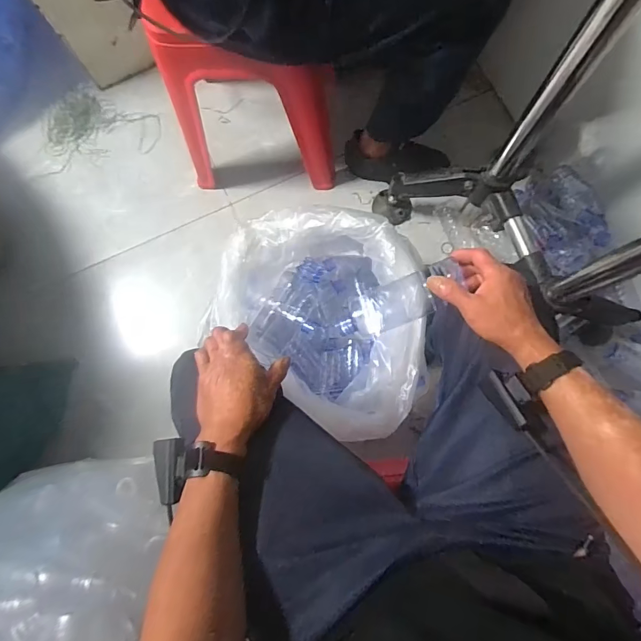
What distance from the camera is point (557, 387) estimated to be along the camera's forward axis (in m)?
0.415

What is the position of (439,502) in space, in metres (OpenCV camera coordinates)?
(0.140, 0.214, 0.480)

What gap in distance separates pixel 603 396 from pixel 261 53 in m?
0.766

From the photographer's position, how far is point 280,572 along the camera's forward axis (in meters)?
0.403

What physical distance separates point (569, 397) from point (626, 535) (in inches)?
4.91

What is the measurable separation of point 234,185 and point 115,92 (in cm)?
51.0

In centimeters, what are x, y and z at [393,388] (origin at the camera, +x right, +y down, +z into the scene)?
(13.1, 12.2, 73.1)

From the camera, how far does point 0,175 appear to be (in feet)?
3.473

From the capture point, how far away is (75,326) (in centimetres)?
104.2

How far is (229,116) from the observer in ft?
3.789

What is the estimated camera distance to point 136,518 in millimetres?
691

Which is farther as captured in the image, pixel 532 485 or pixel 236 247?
pixel 236 247

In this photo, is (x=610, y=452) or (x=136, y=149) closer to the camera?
(x=610, y=452)

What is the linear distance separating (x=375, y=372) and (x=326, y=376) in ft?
0.657

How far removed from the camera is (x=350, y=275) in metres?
1.034

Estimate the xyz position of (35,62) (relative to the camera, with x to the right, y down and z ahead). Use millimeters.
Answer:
(-817, -738, 1169)

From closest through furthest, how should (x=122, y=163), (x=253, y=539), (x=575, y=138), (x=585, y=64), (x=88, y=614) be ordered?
(x=253, y=539) → (x=88, y=614) → (x=585, y=64) → (x=575, y=138) → (x=122, y=163)

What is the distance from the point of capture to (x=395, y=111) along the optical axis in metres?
0.934

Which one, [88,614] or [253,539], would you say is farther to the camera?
[88,614]

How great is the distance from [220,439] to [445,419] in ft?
0.904

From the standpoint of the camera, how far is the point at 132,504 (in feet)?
2.330

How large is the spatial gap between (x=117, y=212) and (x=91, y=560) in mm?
887

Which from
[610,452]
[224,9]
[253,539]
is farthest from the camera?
[224,9]
